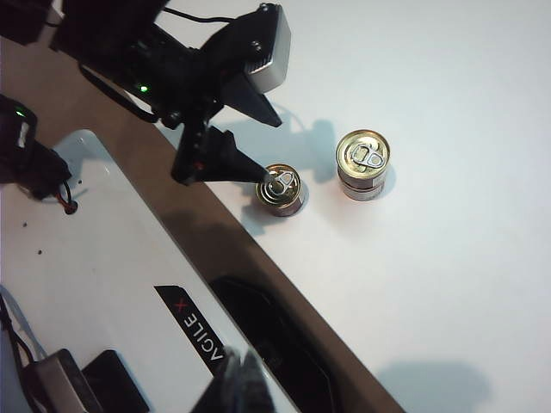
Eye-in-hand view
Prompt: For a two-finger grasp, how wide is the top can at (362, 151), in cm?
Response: Something like 5.1 cm.

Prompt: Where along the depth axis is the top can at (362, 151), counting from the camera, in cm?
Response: It's about 39.8 cm away.

